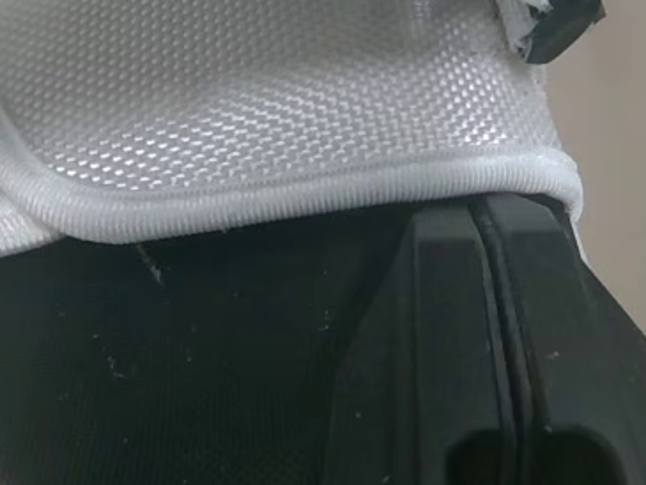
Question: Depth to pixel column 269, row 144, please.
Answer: 3.6 inches.

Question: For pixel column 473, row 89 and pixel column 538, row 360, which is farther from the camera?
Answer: Pixel column 473, row 89.

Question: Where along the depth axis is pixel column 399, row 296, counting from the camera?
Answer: 2.7 inches.

